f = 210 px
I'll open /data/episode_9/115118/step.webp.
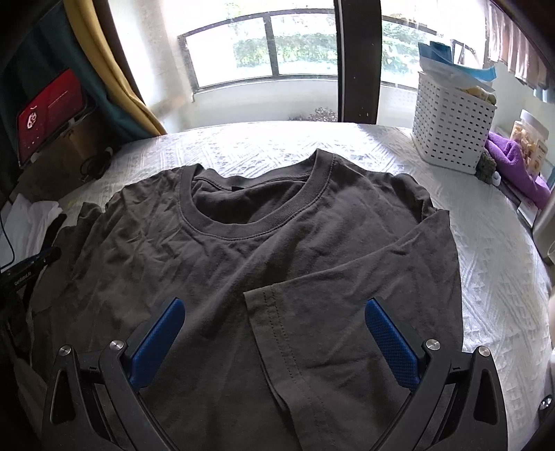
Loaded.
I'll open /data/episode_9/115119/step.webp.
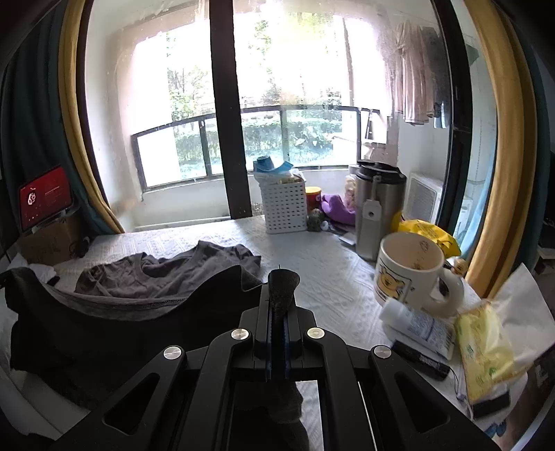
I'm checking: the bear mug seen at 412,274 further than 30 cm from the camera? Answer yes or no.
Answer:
No
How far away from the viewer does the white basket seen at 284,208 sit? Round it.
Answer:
45 cm
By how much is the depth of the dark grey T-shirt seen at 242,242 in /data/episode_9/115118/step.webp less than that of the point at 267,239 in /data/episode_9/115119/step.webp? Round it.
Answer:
28 cm
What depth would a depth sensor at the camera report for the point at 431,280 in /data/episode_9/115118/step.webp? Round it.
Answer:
12 cm
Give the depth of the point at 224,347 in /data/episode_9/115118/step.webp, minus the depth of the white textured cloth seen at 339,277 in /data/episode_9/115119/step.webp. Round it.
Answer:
-21 cm
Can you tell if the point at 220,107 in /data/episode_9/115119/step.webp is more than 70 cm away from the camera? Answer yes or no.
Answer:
No
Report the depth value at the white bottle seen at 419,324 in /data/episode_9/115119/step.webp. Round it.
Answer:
20 cm
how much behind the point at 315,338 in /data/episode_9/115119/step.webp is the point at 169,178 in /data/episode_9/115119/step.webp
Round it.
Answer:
182 cm
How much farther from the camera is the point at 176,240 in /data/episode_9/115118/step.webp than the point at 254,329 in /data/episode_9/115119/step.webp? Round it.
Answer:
11 cm
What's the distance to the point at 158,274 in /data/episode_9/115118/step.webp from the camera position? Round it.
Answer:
17 cm
